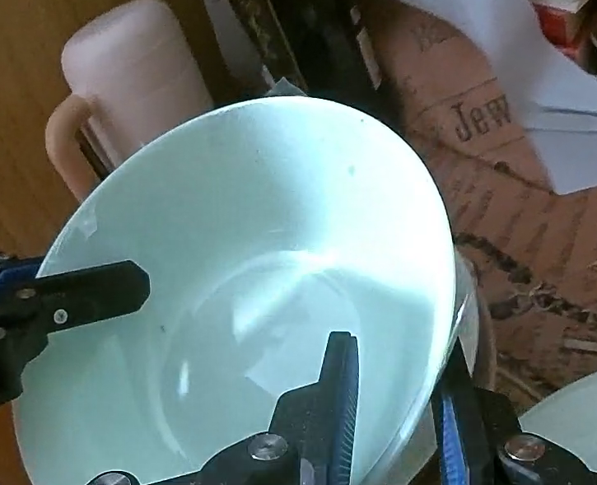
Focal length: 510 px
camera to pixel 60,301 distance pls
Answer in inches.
6.1in.

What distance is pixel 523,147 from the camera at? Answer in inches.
10.6in.

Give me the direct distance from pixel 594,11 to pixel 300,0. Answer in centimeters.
20.4cm.

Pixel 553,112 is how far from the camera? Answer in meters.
0.289m.

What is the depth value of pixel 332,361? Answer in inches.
4.2in.

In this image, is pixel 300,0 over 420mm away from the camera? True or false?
False.

